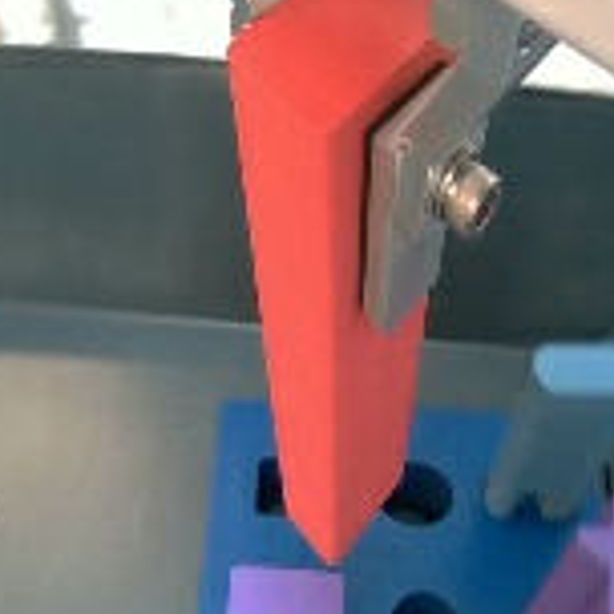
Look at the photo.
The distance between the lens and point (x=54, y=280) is four hundred seventy-six millimetres.
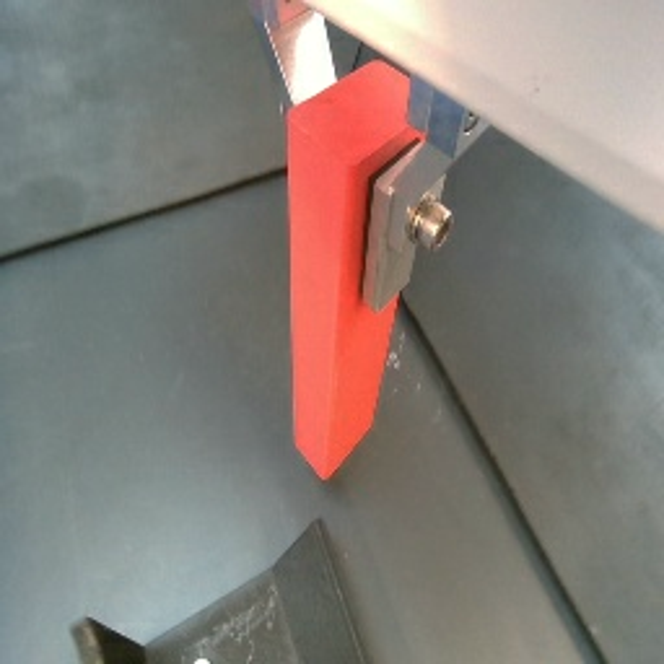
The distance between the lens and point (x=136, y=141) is three hundred thirty-nine millimetres.
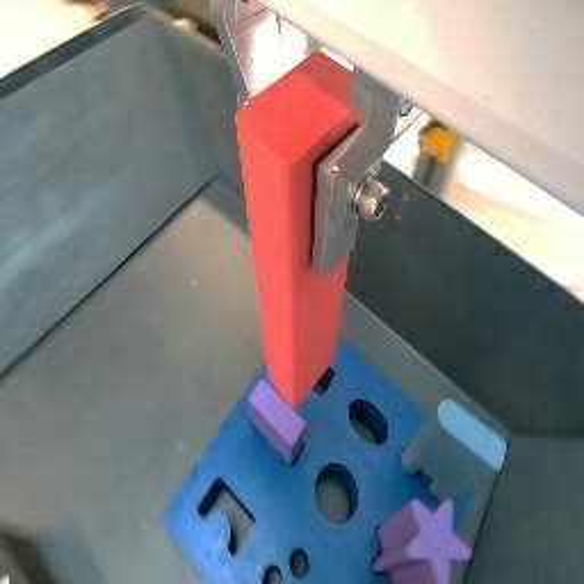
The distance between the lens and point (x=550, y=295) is three hundred thirty-eight millimetres.
